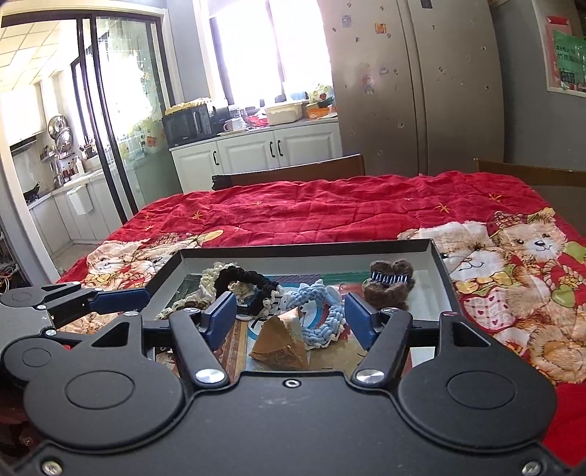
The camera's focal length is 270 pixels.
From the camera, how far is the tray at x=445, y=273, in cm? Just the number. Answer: 21.9
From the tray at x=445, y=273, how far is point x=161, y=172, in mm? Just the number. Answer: 2285
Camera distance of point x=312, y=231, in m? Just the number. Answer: 0.403
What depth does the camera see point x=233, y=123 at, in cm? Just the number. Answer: 187.5
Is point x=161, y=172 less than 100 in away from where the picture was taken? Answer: yes
